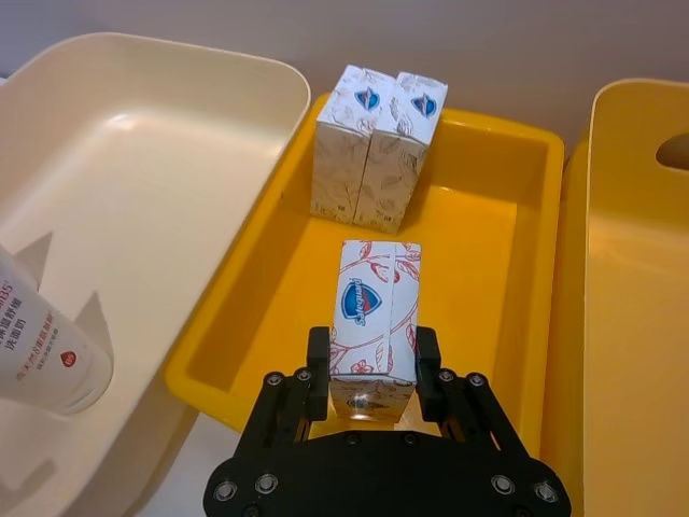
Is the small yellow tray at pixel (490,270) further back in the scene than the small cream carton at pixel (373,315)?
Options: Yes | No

Yes

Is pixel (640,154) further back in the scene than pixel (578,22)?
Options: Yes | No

Yes

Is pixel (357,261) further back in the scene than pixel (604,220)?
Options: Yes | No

No

